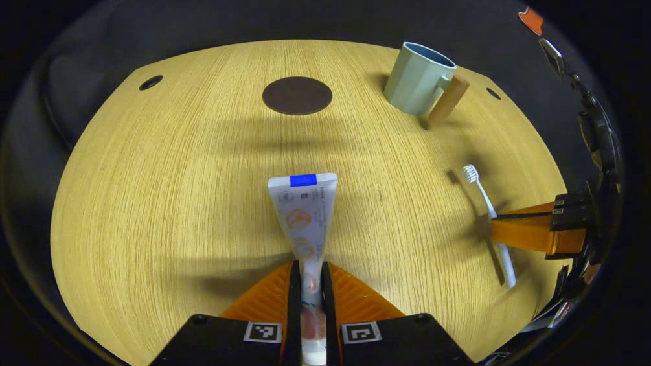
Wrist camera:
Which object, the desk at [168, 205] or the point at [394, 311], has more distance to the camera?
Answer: the desk at [168, 205]
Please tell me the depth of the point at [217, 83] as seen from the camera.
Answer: ~0.28 metres
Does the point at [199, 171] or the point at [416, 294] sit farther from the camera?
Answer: the point at [199, 171]
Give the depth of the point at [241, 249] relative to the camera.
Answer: ~0.17 metres
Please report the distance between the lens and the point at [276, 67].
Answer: ~0.31 metres
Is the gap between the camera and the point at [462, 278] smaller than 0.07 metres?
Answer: no
